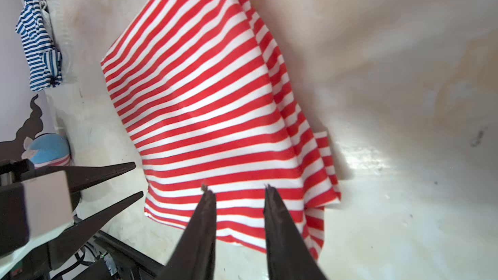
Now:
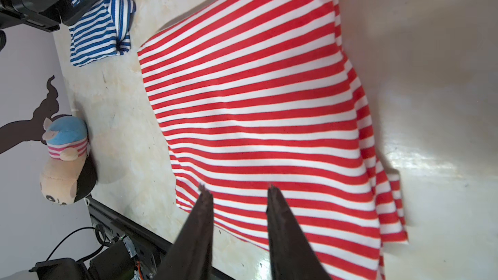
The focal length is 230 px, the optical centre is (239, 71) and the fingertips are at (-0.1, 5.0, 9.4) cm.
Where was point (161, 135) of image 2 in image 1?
[130, 143]
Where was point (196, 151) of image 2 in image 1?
[157, 149]
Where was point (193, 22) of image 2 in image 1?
[136, 21]
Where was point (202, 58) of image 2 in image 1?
[149, 54]
